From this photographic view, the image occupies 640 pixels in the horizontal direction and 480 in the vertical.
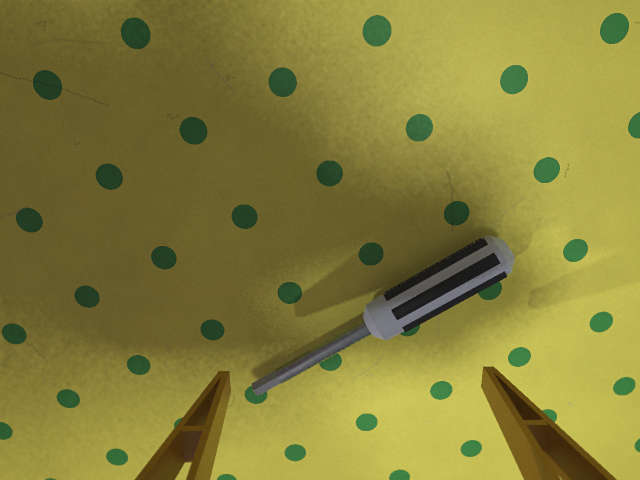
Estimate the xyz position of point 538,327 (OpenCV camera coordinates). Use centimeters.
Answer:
(7.8, 3.1, 17.9)

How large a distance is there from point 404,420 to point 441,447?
20mm

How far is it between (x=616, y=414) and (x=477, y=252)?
0.097 metres

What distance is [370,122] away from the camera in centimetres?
15.3

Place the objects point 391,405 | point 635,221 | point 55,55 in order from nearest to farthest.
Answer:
point 55,55, point 635,221, point 391,405

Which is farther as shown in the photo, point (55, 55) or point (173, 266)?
point (173, 266)

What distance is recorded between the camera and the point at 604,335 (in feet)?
0.593

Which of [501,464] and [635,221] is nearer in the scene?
[635,221]

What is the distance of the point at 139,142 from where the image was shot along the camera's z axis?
6.06 inches

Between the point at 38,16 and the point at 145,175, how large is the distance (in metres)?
0.052

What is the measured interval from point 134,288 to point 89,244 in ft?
0.067

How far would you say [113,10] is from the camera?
141 millimetres

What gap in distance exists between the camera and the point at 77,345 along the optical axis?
6.99 inches

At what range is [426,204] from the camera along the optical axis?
6.40 inches

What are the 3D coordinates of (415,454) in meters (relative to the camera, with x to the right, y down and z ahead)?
(0.037, 0.084, 0.198)

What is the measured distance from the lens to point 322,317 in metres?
0.176

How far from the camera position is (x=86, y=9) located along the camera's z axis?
0.463ft
